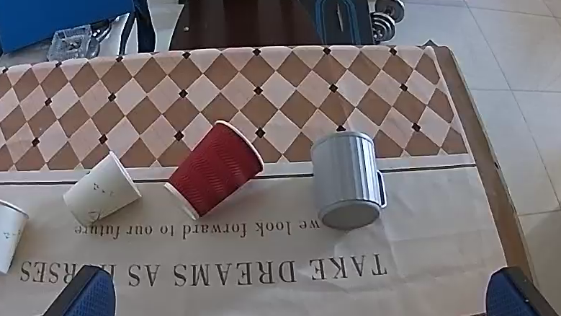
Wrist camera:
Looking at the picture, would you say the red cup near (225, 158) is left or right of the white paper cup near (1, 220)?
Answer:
Right.
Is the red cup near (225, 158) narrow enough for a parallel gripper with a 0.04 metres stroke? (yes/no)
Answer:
No.
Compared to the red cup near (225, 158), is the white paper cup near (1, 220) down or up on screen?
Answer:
Down.
